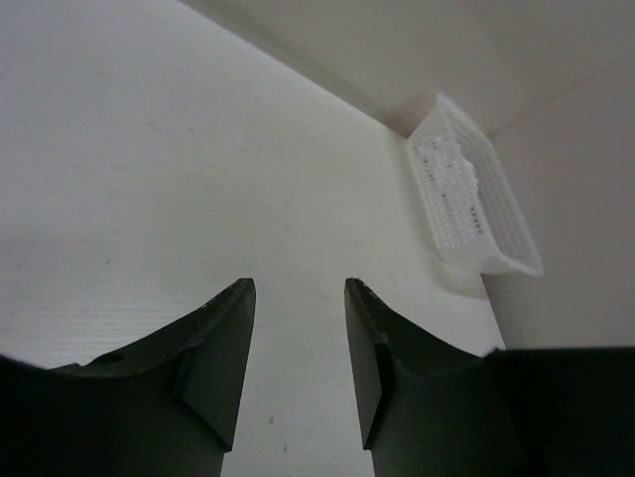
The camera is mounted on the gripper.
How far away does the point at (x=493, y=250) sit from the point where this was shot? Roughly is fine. ~60 cm.
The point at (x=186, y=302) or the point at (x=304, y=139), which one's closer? The point at (x=186, y=302).
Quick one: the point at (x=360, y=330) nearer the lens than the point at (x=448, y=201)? Yes.
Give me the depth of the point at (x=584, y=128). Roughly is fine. ~75 cm.
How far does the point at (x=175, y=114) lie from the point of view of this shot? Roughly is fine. ~40 cm.
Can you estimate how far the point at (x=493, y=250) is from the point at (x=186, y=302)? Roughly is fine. ~48 cm.
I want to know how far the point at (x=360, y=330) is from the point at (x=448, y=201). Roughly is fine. ~63 cm.
